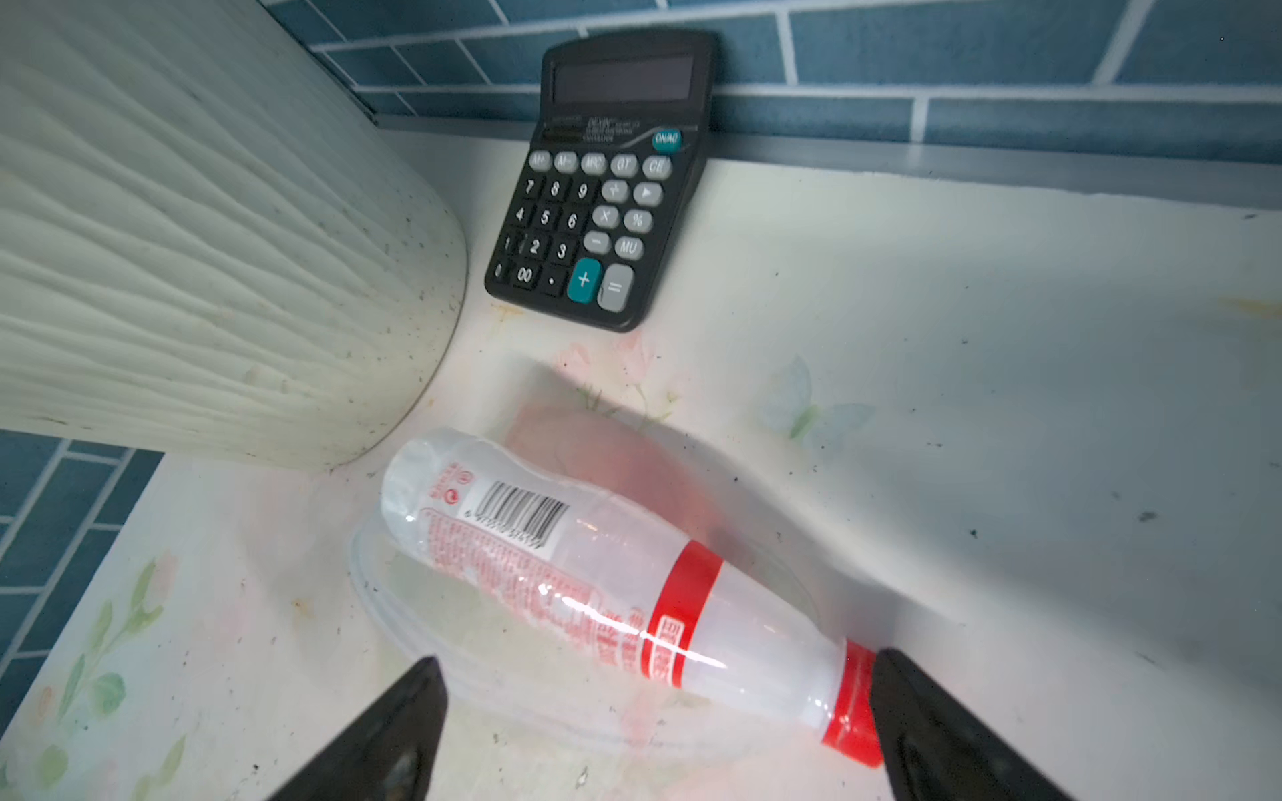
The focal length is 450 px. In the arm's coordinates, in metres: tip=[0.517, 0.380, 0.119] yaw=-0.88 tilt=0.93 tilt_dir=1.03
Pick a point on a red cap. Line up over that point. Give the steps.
Red cap: at (852, 732)
Spot straight below the gripper: (717, 659)
Gap right in the image ≈ 0.035 m
Gap up in the image ≈ -0.017 m
Image right, in the arm's axes = (cos(yaw), sin(yaw)) = (cos(-0.88), sin(-0.88)) = (0.637, -0.771)
Image up, in the arm's axes = (-sin(yaw), cos(yaw)) = (0.771, 0.637)
Move = gap right × image right + gap up × image up = 0.035 × (0.637, -0.771) + (-0.017) × (0.771, 0.637) = (0.009, -0.038) m
New position = tip + move = (0.517, 0.380) + (0.009, -0.038) = (0.526, 0.342) m
Length of the move = √(0.009² + (-0.038)²) = 0.039 m
Lined up to begin with (within 0.02 m)? 0.039 ≥ 0.02, so no
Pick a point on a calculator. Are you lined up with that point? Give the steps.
Calculator: at (611, 168)
Spot straight below the gripper: (717, 659)
Gap right in the image ≈ -0.048 m
Gap up in the image ≈ 0.226 m
Image right, in the arm's axes = (cos(yaw), sin(yaw)) = (cos(-0.88), sin(-0.88)) = (0.637, -0.771)
Image up, in the arm's axes = (-sin(yaw), cos(yaw)) = (0.771, 0.637)
Move = gap right × image right + gap up × image up = -0.048 × (0.637, -0.771) + 0.226 × (0.771, 0.637) = (0.144, 0.181) m
New position = tip + move = (0.517, 0.380) + (0.144, 0.181) = (0.661, 0.561) m
Length of the move = √(0.144² + 0.181²) = 0.231 m
Lined up (within 0.02 m)? 0.231 ≥ 0.02, so no
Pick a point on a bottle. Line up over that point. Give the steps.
Bottle: at (585, 563)
Spot straight below the gripper: (717, 659)
Gap right in the image ≈ -0.045 m
Gap up in the image ≈ 0.028 m
Image right, in the arm's axes = (cos(yaw), sin(yaw)) = (cos(-0.88), sin(-0.88)) = (0.637, -0.771)
Image up, in the arm's axes = (-sin(yaw), cos(yaw)) = (0.771, 0.637)
Move = gap right × image right + gap up × image up = -0.045 × (0.637, -0.771) + 0.028 × (0.771, 0.637) = (-0.007, 0.053) m
New position = tip + move = (0.517, 0.380) + (-0.007, 0.053) = (0.510, 0.433) m
Length of the move = √((-0.007)² + 0.053²) = 0.053 m
Lined up to begin with (within 0.02 m)? 0.053 ≥ 0.02, so no
